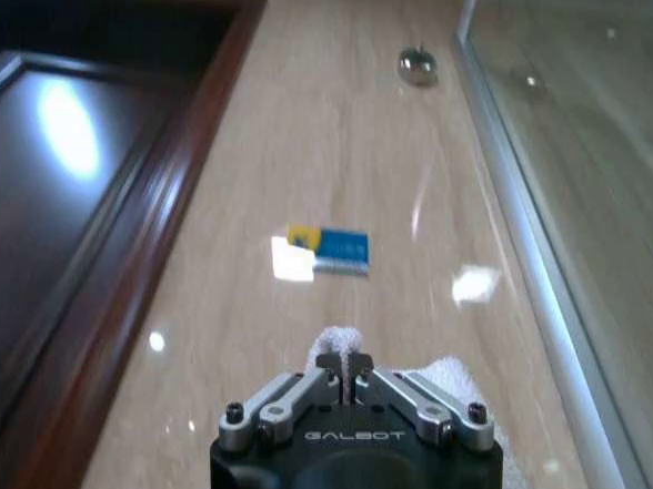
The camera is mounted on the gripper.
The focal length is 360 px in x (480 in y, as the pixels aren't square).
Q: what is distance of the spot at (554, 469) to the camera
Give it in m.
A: About 0.363 metres.
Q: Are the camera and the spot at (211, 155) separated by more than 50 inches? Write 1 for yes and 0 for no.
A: 0
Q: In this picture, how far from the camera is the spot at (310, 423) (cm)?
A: About 14.1 centimetres.
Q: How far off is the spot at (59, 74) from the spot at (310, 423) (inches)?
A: About 44.4 inches.
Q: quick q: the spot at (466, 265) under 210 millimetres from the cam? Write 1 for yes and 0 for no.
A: 0
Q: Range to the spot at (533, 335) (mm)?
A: About 455 millimetres.
